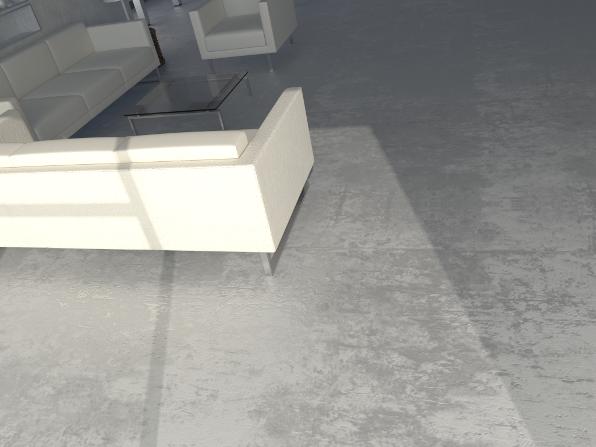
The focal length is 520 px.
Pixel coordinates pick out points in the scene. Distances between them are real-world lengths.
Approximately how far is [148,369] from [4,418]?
552mm

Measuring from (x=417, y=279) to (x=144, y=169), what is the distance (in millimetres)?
1236

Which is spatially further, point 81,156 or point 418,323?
point 81,156

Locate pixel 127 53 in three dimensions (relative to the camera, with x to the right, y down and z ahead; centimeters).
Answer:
(-153, -152, 464)

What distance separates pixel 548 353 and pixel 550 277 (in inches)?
15.5

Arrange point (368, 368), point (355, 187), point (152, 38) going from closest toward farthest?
point (368, 368) → point (355, 187) → point (152, 38)

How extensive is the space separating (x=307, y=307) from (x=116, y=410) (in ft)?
2.71

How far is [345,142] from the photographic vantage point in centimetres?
332

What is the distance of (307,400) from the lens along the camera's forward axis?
179cm

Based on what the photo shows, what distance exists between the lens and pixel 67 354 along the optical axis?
7.15 ft

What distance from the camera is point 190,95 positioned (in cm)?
401

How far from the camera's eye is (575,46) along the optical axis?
3950 mm

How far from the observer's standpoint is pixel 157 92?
4199mm

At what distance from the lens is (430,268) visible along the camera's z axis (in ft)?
7.28

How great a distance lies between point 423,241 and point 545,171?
0.84 meters

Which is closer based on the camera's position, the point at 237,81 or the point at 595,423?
the point at 595,423

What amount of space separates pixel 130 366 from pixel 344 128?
2.12 m

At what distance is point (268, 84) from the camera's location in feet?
14.7

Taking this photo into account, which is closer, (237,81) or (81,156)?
(81,156)

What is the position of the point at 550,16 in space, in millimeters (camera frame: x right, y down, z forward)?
(2270, -1862, 4632)

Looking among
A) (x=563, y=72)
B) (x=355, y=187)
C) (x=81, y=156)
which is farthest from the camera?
(x=563, y=72)

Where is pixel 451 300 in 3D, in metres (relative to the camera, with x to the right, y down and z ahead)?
(0.61, 0.31, 2.05)

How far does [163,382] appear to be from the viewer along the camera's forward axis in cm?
197
